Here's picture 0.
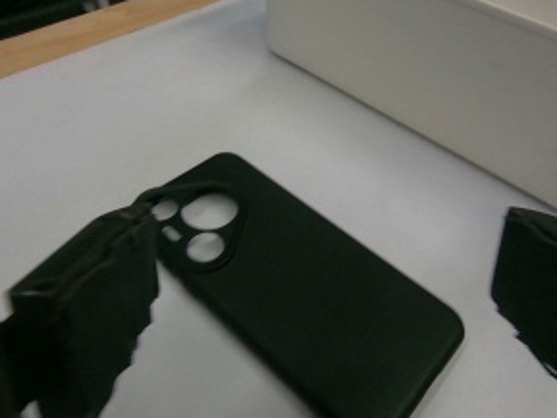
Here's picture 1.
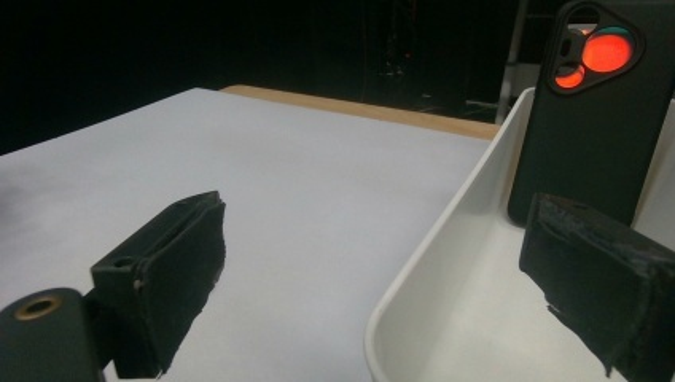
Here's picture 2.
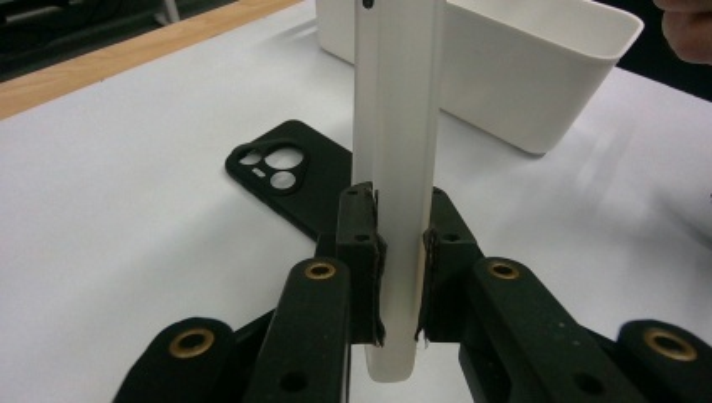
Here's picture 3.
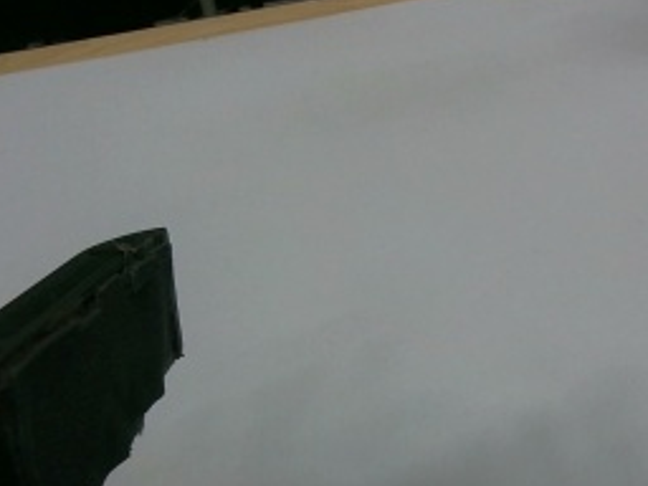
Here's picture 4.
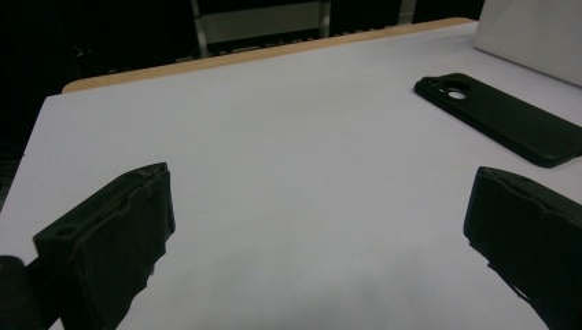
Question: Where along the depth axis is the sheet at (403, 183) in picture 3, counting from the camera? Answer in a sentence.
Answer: The sheet at (403, 183) in picture 3 sits 255 millimetres from the camera.

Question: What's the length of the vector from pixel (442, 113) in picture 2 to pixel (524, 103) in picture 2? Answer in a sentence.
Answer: In the real scene, pixel (442, 113) in picture 2 and pixel (524, 103) in picture 2 are separated by 78 millimetres, point to point.

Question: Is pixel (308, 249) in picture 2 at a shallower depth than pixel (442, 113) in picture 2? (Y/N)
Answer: Y.

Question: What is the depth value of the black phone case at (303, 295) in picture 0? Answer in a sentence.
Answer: The photo places the black phone case at (303, 295) in picture 0 at a depth of 190 millimetres.

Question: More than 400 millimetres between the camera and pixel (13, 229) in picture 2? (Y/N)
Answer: N.

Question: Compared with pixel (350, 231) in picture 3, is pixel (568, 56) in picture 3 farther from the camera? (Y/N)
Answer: Y.

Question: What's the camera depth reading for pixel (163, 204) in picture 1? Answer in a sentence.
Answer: The distance between the lens and pixel (163, 204) in picture 1 is 338 millimetres.

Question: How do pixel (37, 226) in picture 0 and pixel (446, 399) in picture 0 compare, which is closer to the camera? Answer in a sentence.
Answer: In the comparison between pixel (37, 226) in picture 0 and pixel (446, 399) in picture 0, the closer to the camera is pixel (446, 399) in picture 0.

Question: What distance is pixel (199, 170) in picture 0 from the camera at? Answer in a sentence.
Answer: Pixel (199, 170) in picture 0 sits 238 millimetres from the camera.

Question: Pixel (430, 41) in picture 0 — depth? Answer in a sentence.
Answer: The distance between the lens and pixel (430, 41) in picture 0 is 238 millimetres.

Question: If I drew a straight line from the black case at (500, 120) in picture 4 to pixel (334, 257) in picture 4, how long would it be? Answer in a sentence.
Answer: The 3D distance between the black case at (500, 120) in picture 4 and pixel (334, 257) in picture 4 comes to 226 millimetres.

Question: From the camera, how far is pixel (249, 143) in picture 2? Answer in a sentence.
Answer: The distance from the camera to pixel (249, 143) in picture 2 is 277 millimetres.

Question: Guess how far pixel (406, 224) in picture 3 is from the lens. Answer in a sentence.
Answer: Measured from the camera, pixel (406, 224) in picture 3 is 235 millimetres away.

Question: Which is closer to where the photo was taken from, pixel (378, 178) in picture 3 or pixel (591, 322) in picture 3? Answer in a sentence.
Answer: Of pixel (378, 178) in picture 3 and pixel (591, 322) in picture 3, nearest the camera position is pixel (591, 322) in picture 3.

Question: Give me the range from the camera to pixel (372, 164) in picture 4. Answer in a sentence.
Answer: The camera's distance to pixel (372, 164) in picture 4 comes out to 251 millimetres.

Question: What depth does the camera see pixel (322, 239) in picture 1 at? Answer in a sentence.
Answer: The scene depth at pixel (322, 239) in picture 1 is 280 millimetres.

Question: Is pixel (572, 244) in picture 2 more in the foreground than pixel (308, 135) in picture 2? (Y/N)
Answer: Y.

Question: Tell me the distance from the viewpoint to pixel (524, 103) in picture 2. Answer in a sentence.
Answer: The scene depth at pixel (524, 103) in picture 2 is 282 millimetres.

